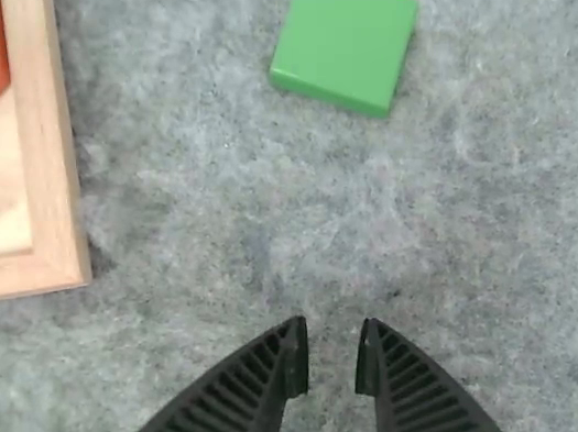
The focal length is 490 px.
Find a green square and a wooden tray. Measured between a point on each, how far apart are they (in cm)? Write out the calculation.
Green square: pixel (346, 42), depth ≈ 14.3 cm
Wooden tray: pixel (47, 157), depth ≈ 13.2 cm
Offset in the image plane ≈ 8.7 cm
Depth offset = 14.3 − 13.2 = 1.1 cm
Distance = √(offset in the image plane² + depth offset²) = √(8.7² + 1.1²) = 8.8 cm
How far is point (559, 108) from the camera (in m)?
0.163
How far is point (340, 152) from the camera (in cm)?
15.1
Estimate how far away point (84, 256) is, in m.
0.132
